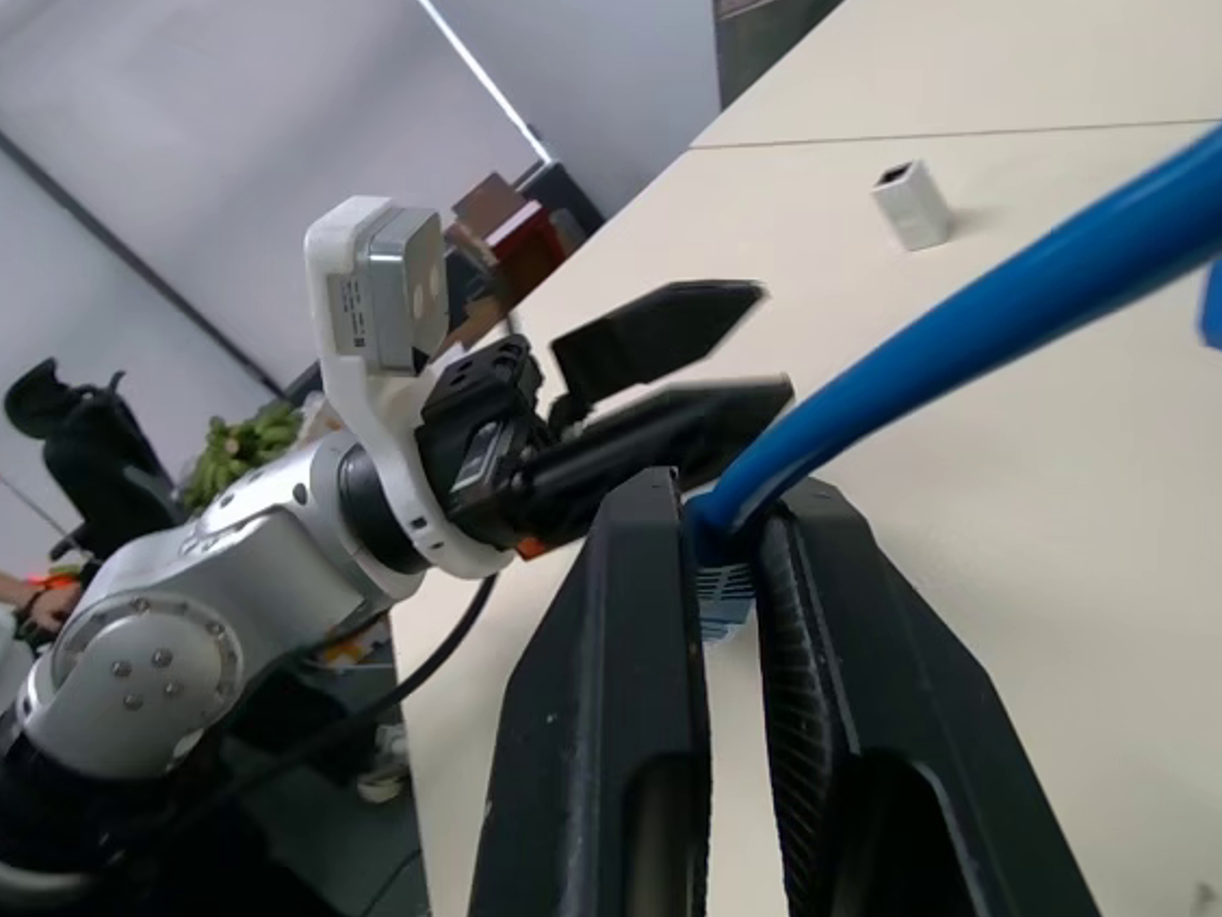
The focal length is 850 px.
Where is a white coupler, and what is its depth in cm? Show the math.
Location: (908, 202)
Edges: (887, 222), (939, 192)
Size in the image = sqrt((939 - 887)**2 + (222 - 192)**2) = 60 px
Real size ~ 2.4 cm
Distance = focal length * real size / size in the image = 850 * 2.4 / 60 = 34.0 cm
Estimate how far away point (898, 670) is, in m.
0.065
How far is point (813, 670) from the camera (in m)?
0.064
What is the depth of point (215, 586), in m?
0.248
